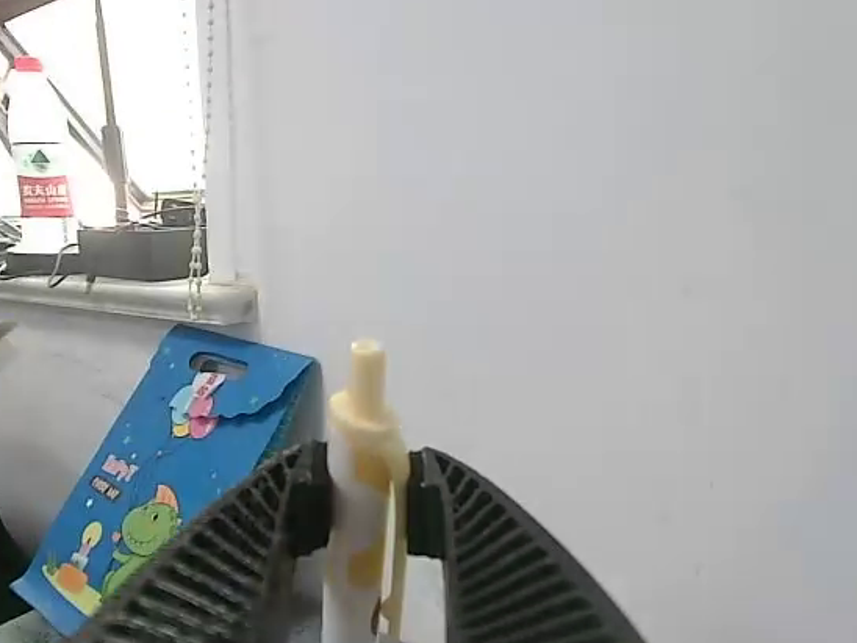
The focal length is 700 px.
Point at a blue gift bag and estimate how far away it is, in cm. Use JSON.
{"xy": [169, 482], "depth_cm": 57.2}
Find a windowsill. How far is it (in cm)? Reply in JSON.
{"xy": [103, 293], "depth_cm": 69.7}
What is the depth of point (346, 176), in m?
0.548
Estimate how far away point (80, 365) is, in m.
0.786
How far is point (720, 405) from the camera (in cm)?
40.0
